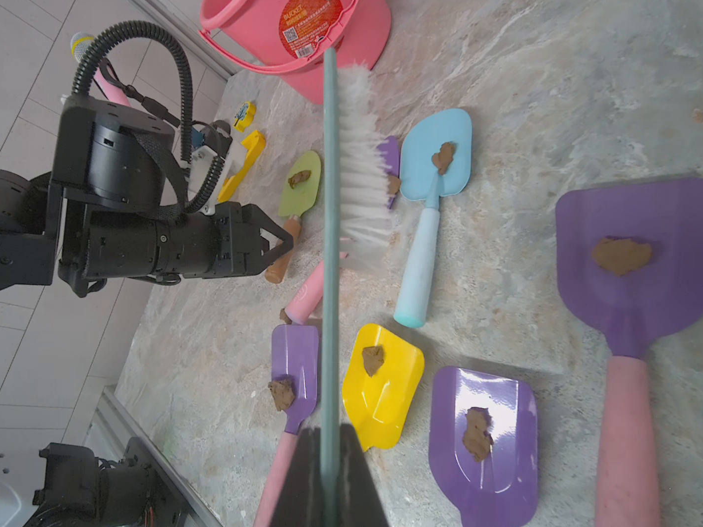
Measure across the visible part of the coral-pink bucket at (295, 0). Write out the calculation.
Actual size ~ 24.6 cm
Edges: (200, 19), (390, 19)
Size in the image = 390 - 200 = 190 px
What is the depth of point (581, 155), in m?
0.254
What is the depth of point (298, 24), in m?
0.386
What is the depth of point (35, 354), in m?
0.618
